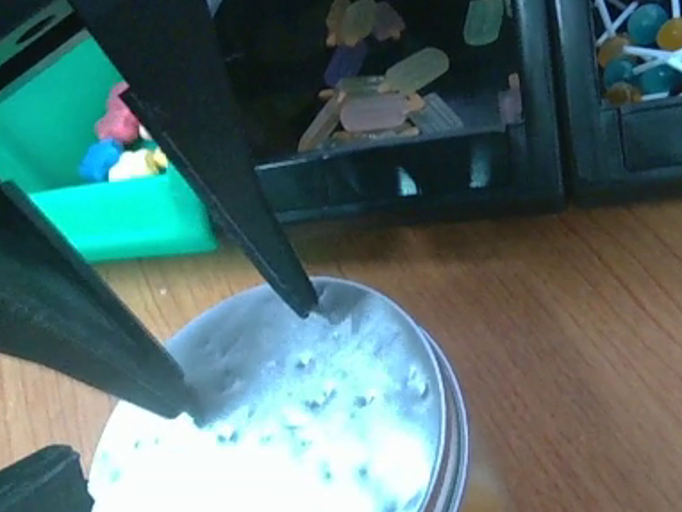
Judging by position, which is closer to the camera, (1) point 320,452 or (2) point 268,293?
(1) point 320,452

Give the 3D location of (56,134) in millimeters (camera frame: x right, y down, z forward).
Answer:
(-130, -56, 329)

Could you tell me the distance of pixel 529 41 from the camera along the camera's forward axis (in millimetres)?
193

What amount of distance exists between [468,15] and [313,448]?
0.239 m

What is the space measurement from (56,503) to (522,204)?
0.506 feet

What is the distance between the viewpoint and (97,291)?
15.3 cm

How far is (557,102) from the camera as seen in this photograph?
0.645 ft

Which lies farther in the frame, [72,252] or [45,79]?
[45,79]

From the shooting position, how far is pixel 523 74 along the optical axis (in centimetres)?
19.7

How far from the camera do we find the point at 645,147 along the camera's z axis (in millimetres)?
191

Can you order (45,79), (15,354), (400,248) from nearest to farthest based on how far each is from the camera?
(15,354)
(400,248)
(45,79)

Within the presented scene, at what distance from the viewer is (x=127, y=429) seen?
16.0 centimetres

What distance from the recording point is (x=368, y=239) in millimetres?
260

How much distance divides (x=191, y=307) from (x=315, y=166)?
82mm

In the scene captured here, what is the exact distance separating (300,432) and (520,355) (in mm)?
90

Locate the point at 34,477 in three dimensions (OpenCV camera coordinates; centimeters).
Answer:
(-3.7, 2.7, 8.7)

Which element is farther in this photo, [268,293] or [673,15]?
[673,15]

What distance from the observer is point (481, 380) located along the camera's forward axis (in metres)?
0.209

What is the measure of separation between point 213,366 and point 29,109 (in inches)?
8.24

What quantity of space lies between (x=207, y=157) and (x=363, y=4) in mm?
243

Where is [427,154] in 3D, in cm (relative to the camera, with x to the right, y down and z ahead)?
(2.7, -3.1, 21.4)

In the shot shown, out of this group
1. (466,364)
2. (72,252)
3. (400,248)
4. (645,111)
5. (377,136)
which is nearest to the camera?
(72,252)

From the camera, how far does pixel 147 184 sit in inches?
9.87
